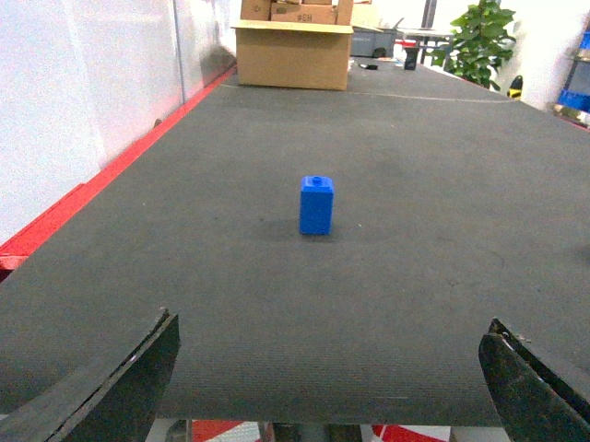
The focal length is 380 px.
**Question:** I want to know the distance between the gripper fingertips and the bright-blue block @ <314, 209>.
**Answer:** 42.9 centimeters.

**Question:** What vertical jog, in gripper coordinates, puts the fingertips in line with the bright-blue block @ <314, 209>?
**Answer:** Down 17.2 centimeters.

